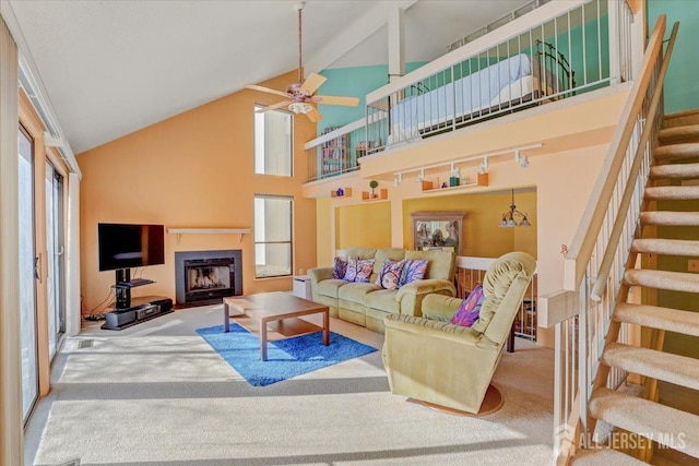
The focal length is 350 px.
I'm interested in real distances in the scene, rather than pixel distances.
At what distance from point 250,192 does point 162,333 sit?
3.51 meters

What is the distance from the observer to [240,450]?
2.18 metres

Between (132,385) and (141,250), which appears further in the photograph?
(141,250)

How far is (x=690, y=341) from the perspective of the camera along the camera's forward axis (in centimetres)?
334

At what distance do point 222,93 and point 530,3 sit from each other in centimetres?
526

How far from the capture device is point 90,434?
92.4 inches

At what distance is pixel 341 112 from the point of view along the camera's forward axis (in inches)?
324

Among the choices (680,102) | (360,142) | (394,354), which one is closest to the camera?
(394,354)

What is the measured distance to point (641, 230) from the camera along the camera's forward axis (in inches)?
99.0

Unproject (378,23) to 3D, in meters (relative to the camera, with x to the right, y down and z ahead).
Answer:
(0.49, -3.55, 5.95)

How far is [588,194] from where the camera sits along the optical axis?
12.0ft

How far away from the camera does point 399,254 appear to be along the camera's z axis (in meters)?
5.29

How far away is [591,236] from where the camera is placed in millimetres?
1691

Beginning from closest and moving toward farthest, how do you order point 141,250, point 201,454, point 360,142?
1. point 201,454
2. point 141,250
3. point 360,142

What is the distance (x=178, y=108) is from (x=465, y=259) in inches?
209

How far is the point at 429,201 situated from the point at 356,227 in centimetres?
185

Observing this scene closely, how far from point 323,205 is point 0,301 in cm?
710

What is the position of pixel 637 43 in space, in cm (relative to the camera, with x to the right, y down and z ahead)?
(248, -164, 303)

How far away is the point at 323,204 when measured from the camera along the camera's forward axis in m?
8.48

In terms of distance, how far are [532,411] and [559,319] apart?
1.40 meters

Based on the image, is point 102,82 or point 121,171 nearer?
point 102,82

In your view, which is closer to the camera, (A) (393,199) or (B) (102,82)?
(B) (102,82)

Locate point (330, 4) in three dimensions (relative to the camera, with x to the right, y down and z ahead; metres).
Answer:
(-0.28, -3.36, 5.17)
